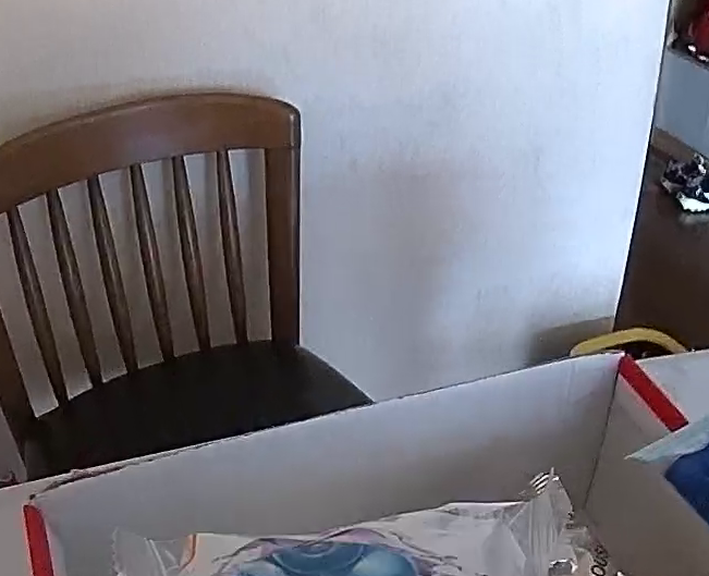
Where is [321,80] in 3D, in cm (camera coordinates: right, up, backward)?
(-4.3, 28.0, -106.7)

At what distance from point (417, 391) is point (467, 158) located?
0.429m

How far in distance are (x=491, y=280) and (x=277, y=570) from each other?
1.227 meters

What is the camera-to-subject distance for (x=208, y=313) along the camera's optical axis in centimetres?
112.0

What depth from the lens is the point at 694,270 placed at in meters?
2.265

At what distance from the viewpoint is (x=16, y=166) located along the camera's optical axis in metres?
0.877

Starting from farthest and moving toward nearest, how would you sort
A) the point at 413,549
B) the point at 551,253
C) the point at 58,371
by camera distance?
the point at 551,253 > the point at 58,371 > the point at 413,549

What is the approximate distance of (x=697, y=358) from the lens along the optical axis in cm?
56.7

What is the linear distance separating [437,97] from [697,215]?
1.757m

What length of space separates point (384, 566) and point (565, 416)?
0.891 feet

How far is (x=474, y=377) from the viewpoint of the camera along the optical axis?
143.3cm

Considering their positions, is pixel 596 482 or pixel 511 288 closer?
pixel 596 482

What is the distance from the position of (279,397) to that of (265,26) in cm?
48.3

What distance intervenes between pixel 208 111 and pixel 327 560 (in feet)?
2.941

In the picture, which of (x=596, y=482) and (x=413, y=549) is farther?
(x=596, y=482)

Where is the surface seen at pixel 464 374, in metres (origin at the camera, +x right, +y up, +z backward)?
(0.193, -0.149, -1.421)

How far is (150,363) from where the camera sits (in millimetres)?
1112

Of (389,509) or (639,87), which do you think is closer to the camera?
(389,509)

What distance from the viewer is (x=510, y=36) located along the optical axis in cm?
111.8

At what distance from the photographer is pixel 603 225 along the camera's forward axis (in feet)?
4.453

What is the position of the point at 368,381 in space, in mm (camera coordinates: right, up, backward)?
(24, -156, -1357)

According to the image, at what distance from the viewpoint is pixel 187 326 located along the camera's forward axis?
44.06 inches

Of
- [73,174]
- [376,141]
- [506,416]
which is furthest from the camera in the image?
[376,141]
